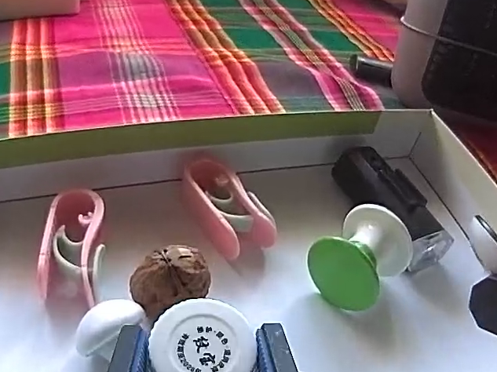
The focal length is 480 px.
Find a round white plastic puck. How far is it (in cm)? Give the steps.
Location: (201, 346)
Endpoints: (150, 360), (255, 351)
Apparent size = sqrt((255 - 150)**2 + (360 - 351)**2) = 105 px
Actual size ~ 2.5 cm
Distance = focal length * actual size / apparent size = 480 * 2.5 / 105 = 11.4 cm
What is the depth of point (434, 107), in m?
0.289
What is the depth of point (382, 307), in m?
0.192
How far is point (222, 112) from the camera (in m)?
0.273
